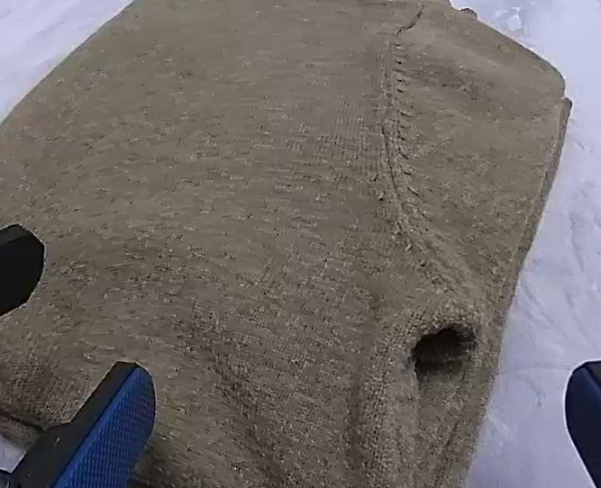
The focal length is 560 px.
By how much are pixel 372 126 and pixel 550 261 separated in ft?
0.292

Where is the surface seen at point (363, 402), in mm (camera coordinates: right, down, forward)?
(15, 38, 129)

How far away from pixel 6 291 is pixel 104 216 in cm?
6.8

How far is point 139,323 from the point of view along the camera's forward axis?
15.9 cm

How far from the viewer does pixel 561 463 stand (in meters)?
0.160

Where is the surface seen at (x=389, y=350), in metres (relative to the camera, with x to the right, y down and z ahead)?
(0.022, 0.027, 0.135)

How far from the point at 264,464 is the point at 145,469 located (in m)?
0.035

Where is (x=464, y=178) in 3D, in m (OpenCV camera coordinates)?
(0.055, -0.022, 0.180)

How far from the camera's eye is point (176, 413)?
0.474 ft

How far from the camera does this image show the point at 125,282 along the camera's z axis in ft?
0.535

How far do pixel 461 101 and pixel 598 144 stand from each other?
0.300 feet

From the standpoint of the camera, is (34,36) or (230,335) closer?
(230,335)

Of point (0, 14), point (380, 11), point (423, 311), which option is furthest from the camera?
point (0, 14)

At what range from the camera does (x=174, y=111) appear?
8.12 inches

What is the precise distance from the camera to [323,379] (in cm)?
13.8

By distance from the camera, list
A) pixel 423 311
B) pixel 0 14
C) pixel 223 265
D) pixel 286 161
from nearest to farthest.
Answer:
pixel 423 311 < pixel 223 265 < pixel 286 161 < pixel 0 14

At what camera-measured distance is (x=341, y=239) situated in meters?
0.167

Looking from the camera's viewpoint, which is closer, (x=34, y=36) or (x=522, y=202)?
(x=522, y=202)

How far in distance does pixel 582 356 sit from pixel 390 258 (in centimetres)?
8.7

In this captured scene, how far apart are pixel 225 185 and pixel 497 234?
90mm

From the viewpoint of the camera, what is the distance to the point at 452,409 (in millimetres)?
152

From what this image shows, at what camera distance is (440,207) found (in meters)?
0.172

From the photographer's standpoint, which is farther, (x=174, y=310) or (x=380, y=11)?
(x=380, y=11)
